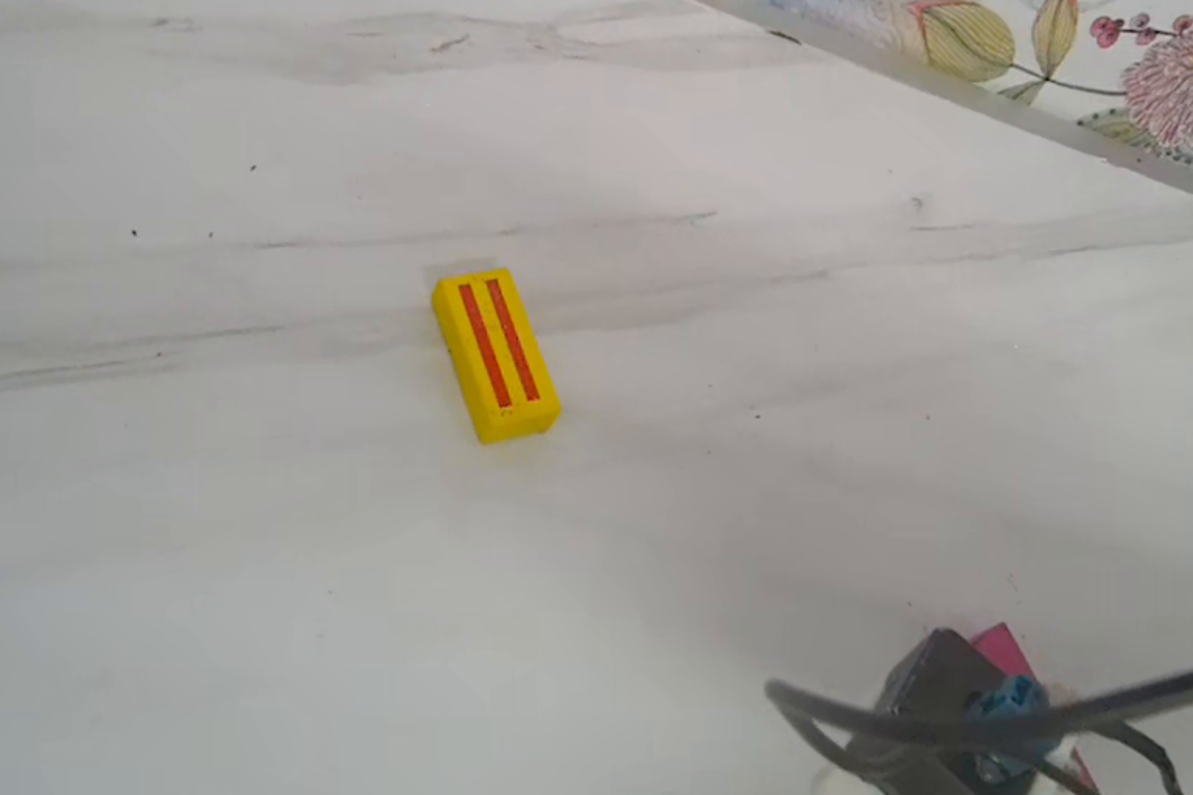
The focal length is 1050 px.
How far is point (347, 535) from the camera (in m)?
0.334
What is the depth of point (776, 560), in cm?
38.1
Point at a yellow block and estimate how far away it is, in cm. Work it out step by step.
Pixel: (500, 361)
Edges: (466, 276), (525, 435)
Apparent span = √((525 - 466)² + (435 - 276)²) = 170 px
Physical span ≈ 5.9 cm
Distance = focal length × physical span / apparent span = 1050 × 5.9 / 170 = 36.4 cm
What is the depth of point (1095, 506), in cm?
44.8
